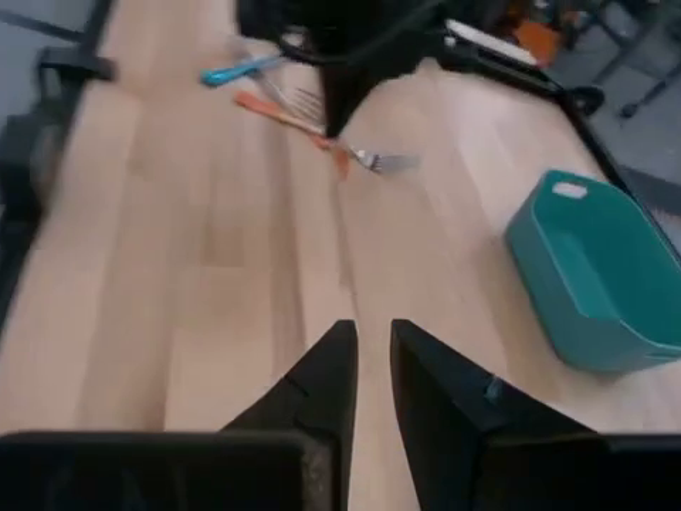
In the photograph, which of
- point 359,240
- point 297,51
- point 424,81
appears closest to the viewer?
point 297,51

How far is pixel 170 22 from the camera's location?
1.657ft

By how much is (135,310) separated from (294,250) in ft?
0.442

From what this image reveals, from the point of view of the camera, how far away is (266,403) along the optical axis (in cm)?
6.6

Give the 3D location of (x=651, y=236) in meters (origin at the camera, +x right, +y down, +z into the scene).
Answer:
(0.331, -0.020, 0.497)

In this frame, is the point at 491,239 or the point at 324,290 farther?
the point at 491,239

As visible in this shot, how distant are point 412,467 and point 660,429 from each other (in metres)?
0.469

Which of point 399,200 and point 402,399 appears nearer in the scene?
point 402,399

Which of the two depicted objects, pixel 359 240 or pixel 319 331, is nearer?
pixel 319 331

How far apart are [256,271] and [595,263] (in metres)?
0.406

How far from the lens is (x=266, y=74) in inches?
20.43

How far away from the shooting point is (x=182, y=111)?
42.8cm

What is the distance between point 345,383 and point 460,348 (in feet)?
1.126

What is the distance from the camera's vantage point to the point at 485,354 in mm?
404

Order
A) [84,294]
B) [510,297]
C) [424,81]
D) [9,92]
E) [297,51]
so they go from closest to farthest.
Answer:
[84,294]
[297,51]
[510,297]
[424,81]
[9,92]

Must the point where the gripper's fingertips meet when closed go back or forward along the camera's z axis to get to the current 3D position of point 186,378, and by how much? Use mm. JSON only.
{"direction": "forward", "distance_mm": 176}

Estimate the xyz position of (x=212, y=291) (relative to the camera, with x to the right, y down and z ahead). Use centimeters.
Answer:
(-9.2, 2.6, 32.8)

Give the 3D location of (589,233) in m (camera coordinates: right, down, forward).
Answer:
(0.293, -0.026, 0.550)

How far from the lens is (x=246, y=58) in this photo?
1.705ft

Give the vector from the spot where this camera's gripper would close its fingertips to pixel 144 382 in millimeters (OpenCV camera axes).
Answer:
(-125, 57, 163)

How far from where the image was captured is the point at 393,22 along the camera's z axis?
287 millimetres

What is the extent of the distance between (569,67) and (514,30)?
80.6 cm

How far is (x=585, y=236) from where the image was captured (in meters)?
0.553

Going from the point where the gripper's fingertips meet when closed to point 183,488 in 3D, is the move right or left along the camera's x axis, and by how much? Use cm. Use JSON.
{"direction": "left", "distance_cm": 2.0}

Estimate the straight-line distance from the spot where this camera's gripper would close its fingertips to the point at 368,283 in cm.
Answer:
28.8

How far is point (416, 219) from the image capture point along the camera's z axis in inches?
18.74

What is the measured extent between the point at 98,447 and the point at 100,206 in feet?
1.112
